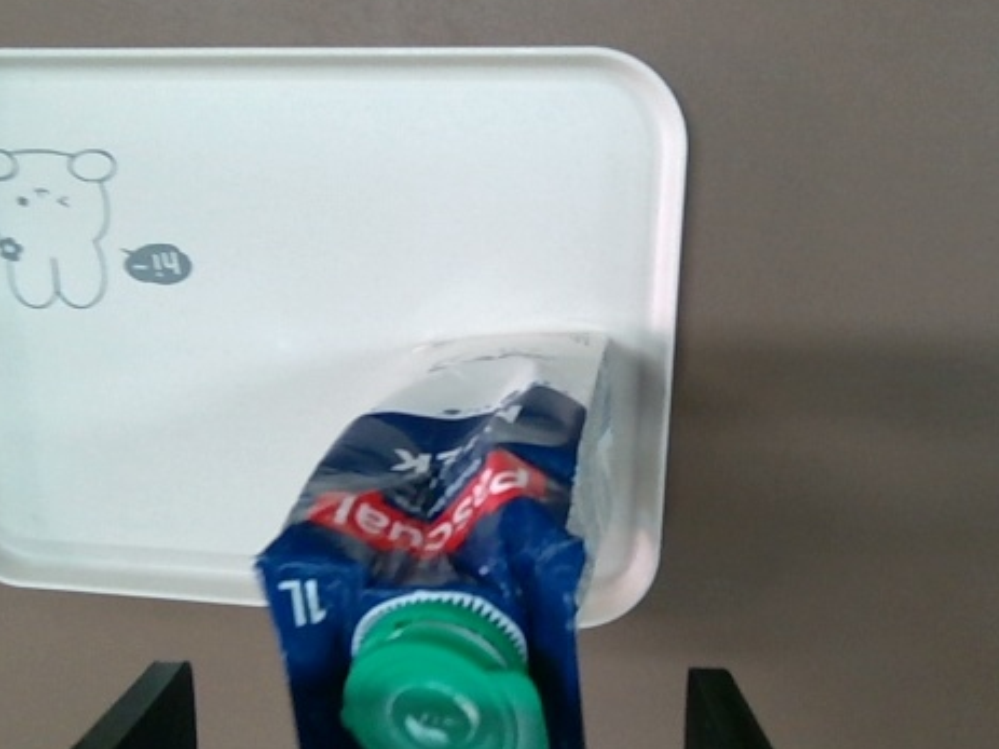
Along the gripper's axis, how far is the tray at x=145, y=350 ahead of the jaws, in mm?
188 millimetres
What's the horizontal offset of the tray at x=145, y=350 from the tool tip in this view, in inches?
5.3 inches left
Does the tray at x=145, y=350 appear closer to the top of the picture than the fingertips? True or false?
true
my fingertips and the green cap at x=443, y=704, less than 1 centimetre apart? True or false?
false
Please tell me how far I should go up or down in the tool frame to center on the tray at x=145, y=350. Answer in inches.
2.1 inches up
